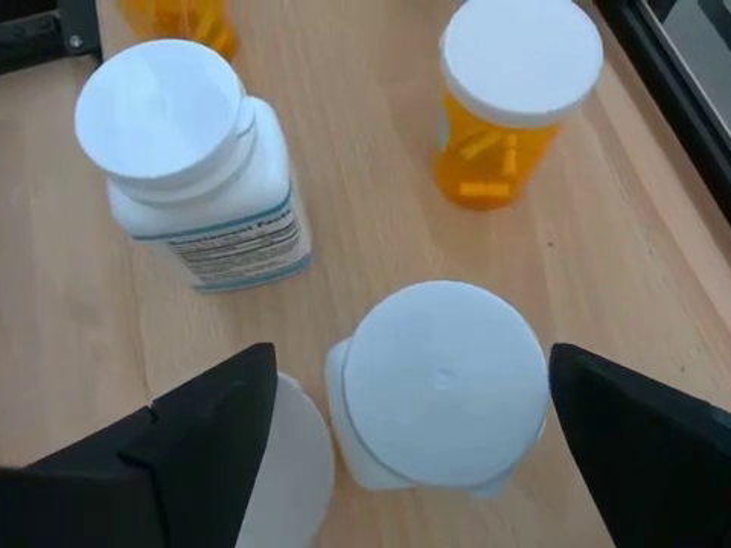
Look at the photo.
<question>Depth to pixel (477, 358), please. I need it in centimetres. Reply in plain English.</question>
<answer>I'd say 9.5 cm.</answer>
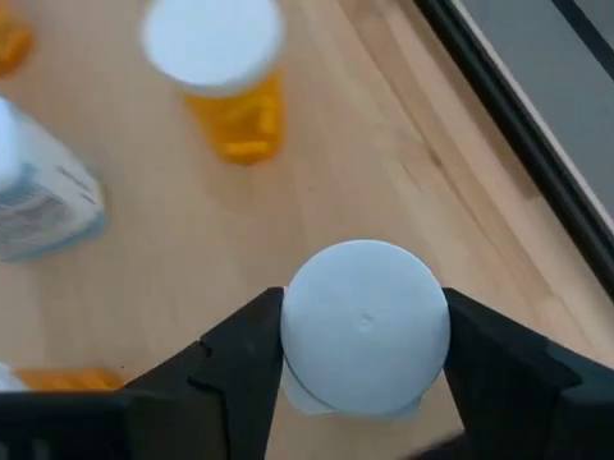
<question>Depth to pixel (572, 65), please. I need it in centimetres. Reply in plain English.</question>
<answer>I'd say 133.6 cm.</answer>
